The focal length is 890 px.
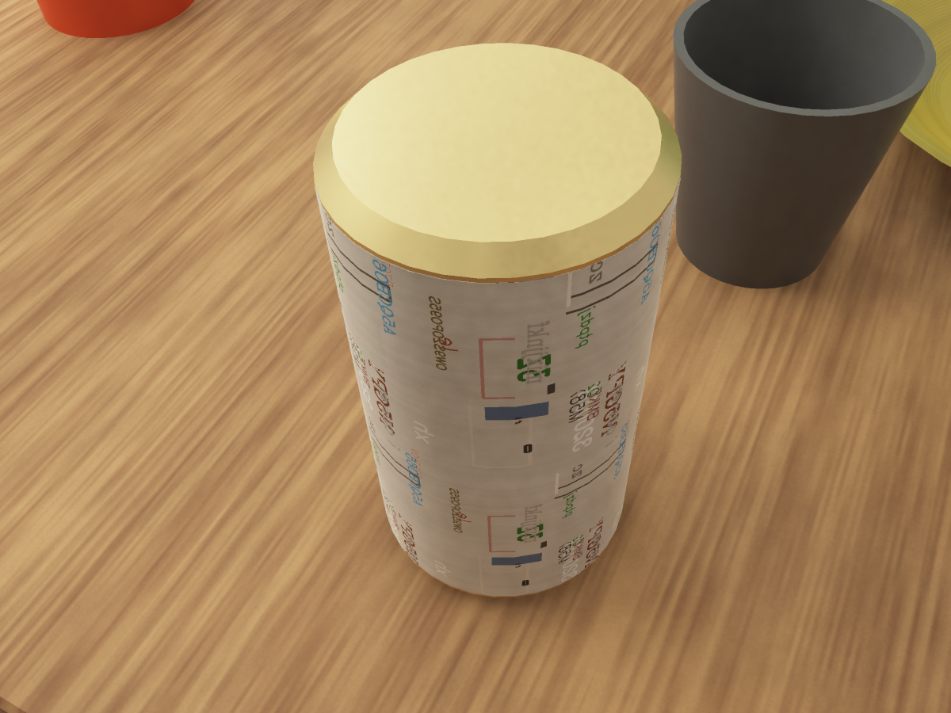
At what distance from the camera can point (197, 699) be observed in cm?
21.6

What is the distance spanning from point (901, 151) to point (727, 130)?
0.435ft

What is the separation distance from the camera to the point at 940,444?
0.840 feet

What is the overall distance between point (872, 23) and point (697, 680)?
0.201 meters

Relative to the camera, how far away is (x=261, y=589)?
23.4 cm

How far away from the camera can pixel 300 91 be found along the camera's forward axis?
384 mm

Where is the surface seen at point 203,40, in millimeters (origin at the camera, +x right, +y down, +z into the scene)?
(-127, -147, 414)

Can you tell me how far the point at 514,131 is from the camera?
15.7 centimetres

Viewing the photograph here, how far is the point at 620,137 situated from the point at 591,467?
0.072m

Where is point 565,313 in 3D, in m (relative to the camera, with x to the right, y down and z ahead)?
(0.015, -0.007, 0.148)

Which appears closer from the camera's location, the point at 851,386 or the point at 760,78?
the point at 851,386

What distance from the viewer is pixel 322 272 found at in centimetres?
31.1

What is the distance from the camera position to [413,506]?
0.677ft

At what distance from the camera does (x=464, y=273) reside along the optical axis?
140mm

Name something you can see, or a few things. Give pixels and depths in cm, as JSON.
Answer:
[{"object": "cup", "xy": [778, 158], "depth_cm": 24.9}]

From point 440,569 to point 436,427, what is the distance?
0.208 ft

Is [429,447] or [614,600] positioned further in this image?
[614,600]

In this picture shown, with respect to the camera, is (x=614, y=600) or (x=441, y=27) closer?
(x=614, y=600)
